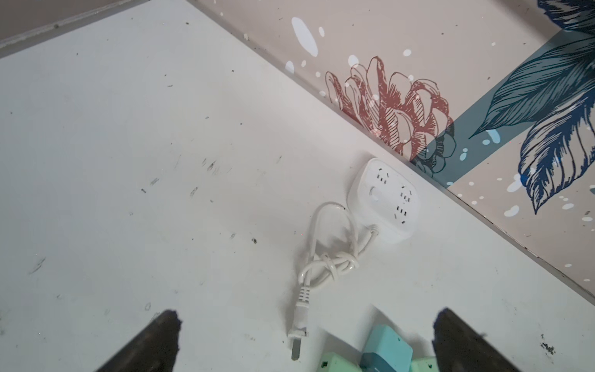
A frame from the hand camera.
What's the depth to the spot at (497, 121)?
a. 39.4 centimetres
b. 57.1 centimetres
a

What's the depth to the loose plugs near (385, 357)?
a. 57.6 centimetres
b. 12.2 centimetres
c. 26.5 centimetres
c

What's the depth to the spot at (386, 42)?
a. 38.6 centimetres
b. 21.1 centimetres
a

What's the depth to the white square socket near (385, 200)?
a. 35.6 centimetres
b. 73.4 centimetres
a

What's the depth to the spot at (141, 38)?
a. 24.1 centimetres
b. 35.9 centimetres
b

What's the depth to the spot at (208, 355)?
a. 101.3 centimetres
b. 38.4 centimetres
c. 23.6 centimetres
d. 62.3 centimetres
c

